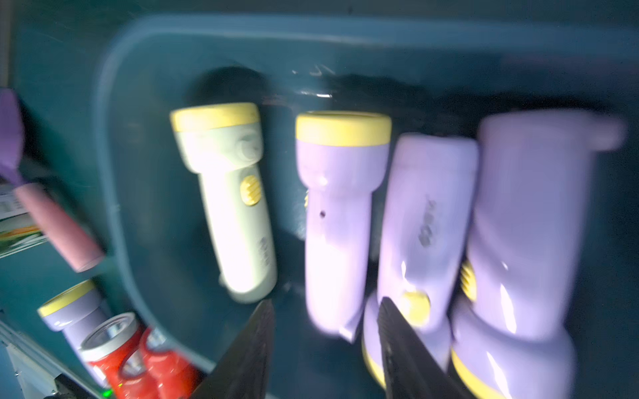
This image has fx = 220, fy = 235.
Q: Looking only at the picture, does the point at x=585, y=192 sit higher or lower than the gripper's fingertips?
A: In the picture, the point at x=585, y=192 appears higher than the gripper's fingertips.
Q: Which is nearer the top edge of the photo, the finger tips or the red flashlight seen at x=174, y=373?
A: The finger tips are closer to the top edge than the red flashlight seen at x=174, y=373.
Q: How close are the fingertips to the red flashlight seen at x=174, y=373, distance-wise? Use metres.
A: My estimate: 0.207 meters.
